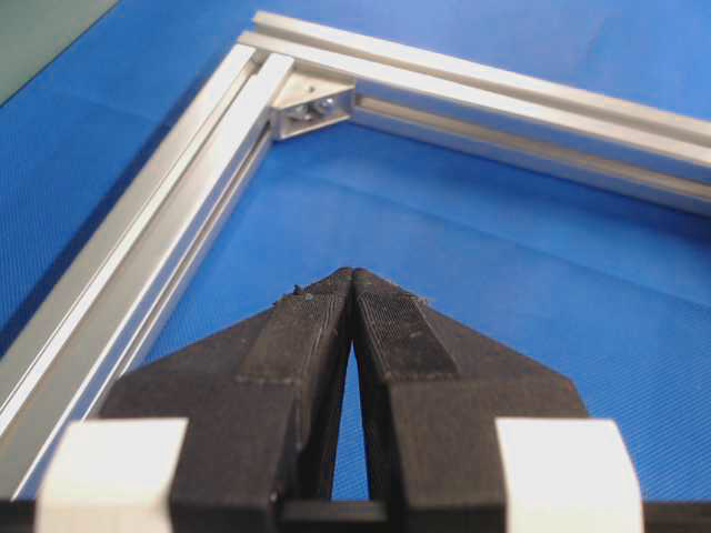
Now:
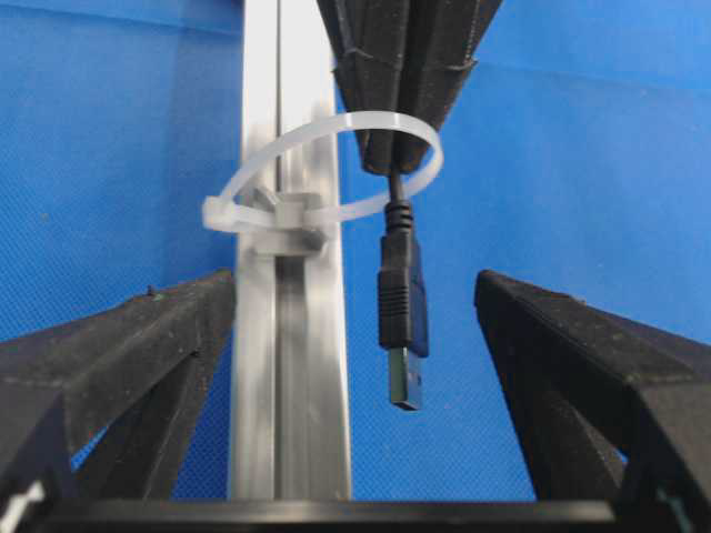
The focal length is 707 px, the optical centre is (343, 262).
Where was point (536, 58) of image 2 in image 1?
out of view
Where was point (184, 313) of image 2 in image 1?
on the gripper
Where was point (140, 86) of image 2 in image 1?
out of view
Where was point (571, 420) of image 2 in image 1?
on the gripper
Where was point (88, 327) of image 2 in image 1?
on the gripper
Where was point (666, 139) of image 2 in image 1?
out of view
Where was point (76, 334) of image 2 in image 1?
on the gripper
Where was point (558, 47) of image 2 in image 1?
out of view
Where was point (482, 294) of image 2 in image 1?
on the gripper
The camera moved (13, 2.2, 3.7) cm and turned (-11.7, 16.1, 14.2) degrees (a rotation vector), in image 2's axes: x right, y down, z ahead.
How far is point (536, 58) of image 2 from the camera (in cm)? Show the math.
In image 1: out of view, so can't triangulate
Depth ≈ 28.9 cm
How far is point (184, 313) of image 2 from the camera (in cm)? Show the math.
In image 1: it moves with the camera, so can't triangulate
Depth ≈ 12.2 cm
